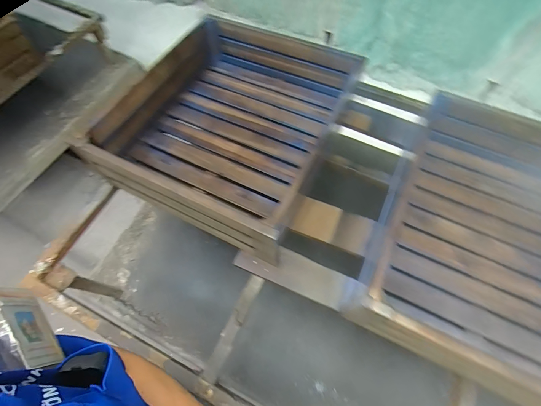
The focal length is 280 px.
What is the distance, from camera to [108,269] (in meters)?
0.998

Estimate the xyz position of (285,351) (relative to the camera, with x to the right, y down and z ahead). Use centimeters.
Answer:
(4.6, 45.6, 86.3)

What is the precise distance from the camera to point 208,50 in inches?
35.07

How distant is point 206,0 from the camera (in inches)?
77.79

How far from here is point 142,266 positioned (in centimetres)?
100.2

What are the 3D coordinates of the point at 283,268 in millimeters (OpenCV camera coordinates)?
(29, 153, 655)

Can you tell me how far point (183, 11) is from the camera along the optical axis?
2203 mm

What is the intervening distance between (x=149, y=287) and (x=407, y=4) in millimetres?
1872

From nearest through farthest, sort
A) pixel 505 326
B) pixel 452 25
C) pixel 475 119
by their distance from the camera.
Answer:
pixel 505 326, pixel 475 119, pixel 452 25

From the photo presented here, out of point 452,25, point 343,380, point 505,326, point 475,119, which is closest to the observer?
point 505,326

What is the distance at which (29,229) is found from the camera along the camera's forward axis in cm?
149.1

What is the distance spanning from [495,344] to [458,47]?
1.645 meters

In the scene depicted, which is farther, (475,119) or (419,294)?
(475,119)

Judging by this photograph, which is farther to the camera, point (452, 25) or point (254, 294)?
point (452, 25)

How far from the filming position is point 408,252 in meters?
0.618

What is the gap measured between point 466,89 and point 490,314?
5.302 feet

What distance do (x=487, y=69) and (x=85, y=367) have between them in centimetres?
212.3

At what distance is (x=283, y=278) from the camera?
65.2 cm

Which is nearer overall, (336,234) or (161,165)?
(336,234)

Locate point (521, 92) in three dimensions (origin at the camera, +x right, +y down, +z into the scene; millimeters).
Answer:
(1473, -651, 1654)

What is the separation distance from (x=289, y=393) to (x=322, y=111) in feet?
2.697

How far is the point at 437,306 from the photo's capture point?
1.930 ft

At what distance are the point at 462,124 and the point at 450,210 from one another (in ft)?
0.715
